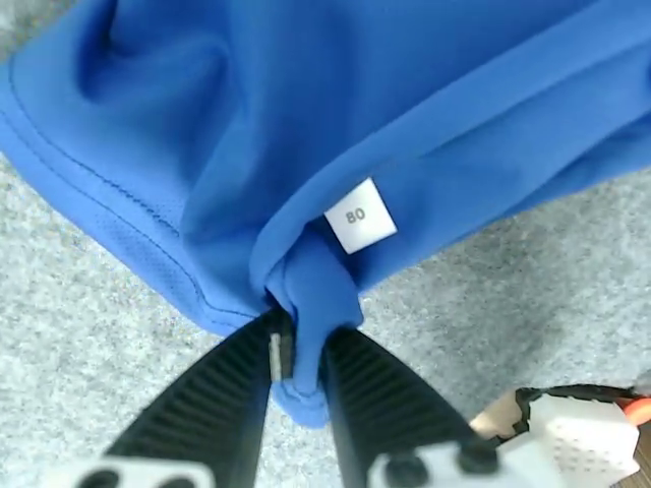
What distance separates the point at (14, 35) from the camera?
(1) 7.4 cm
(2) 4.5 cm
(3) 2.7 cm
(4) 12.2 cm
4
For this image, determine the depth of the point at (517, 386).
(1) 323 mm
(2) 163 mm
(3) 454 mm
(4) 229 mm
4
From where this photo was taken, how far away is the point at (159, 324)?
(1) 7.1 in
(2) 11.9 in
1
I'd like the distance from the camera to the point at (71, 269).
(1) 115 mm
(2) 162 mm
2
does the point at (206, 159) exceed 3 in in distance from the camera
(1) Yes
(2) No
1
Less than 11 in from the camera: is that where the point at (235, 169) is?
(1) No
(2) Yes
2
